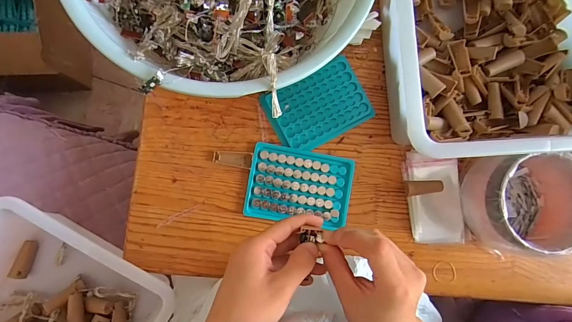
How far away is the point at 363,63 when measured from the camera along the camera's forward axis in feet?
1.406

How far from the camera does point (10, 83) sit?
0.760 m

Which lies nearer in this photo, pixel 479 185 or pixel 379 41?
pixel 479 185

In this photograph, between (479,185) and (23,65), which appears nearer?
(479,185)

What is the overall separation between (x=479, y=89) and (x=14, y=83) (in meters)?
0.995

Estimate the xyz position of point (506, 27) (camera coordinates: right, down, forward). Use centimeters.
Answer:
(28.4, -17.3, 40.3)

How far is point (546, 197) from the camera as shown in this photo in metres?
0.396

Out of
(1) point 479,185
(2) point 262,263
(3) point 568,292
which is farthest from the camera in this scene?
(3) point 568,292

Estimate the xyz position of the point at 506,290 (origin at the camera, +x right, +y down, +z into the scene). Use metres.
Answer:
(0.299, 0.176, 0.422)

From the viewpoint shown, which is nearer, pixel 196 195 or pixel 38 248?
pixel 196 195

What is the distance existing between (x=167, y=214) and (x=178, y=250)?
4.8cm

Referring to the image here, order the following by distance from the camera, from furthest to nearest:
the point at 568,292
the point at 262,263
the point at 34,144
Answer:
the point at 34,144, the point at 568,292, the point at 262,263

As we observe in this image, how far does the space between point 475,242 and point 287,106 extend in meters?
0.310

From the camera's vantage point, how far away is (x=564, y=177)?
0.370 metres

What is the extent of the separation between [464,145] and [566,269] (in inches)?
11.30

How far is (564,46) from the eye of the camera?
0.412m

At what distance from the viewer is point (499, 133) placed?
1.325 ft

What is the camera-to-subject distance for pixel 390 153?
0.424 m

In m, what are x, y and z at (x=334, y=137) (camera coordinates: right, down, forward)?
(0.065, -0.032, 0.418)

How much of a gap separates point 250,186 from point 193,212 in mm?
80

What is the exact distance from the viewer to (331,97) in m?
0.417

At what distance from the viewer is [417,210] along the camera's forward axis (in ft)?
1.348

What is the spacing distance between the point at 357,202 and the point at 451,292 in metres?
0.175
